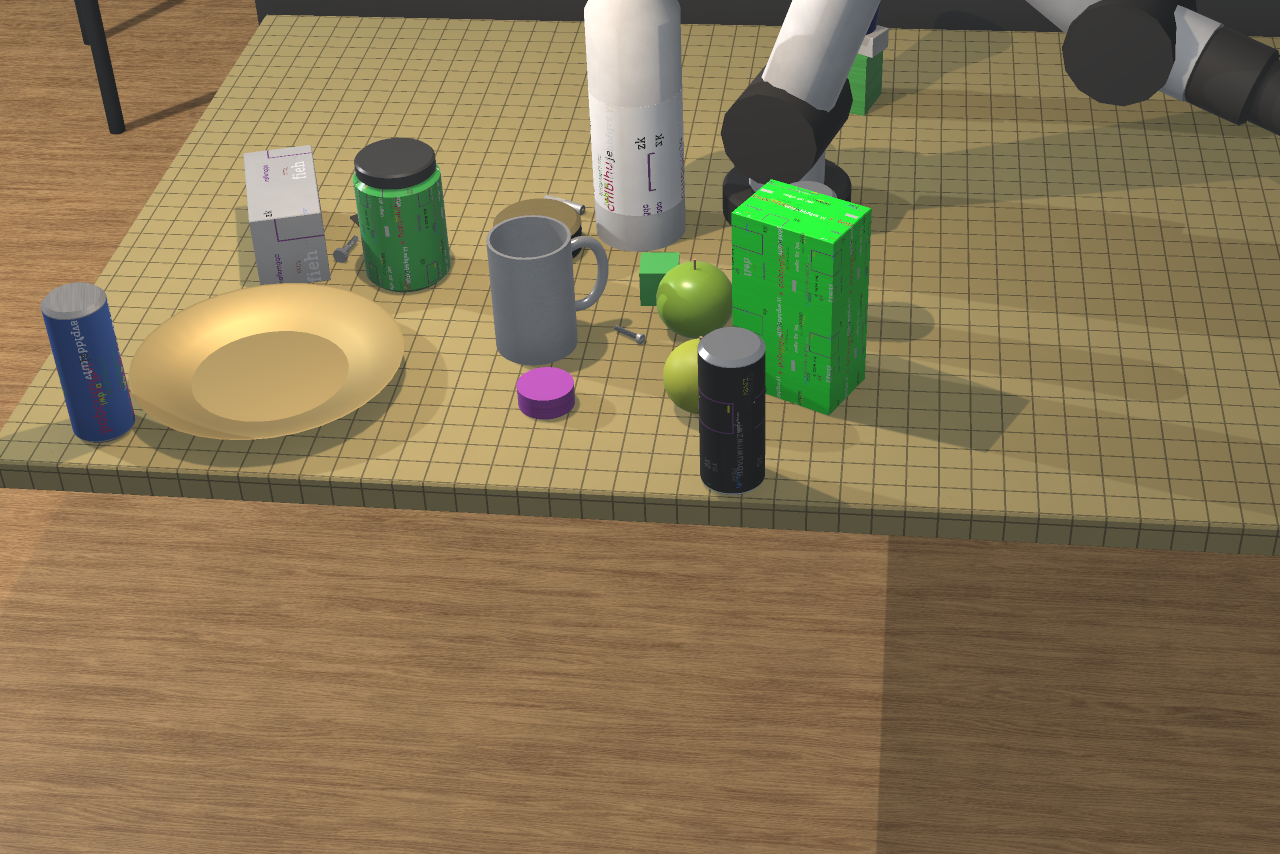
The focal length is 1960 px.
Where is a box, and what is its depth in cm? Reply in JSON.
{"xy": [804, 290], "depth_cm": 160.6}
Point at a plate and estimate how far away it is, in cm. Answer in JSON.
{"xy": [266, 361], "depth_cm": 175.4}
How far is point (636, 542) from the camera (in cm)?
247.4
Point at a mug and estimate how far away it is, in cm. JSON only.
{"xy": [537, 287], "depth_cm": 169.3}
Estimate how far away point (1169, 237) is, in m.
1.875
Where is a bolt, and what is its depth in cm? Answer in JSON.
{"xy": [343, 252], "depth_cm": 188.3}
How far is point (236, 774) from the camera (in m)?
2.179
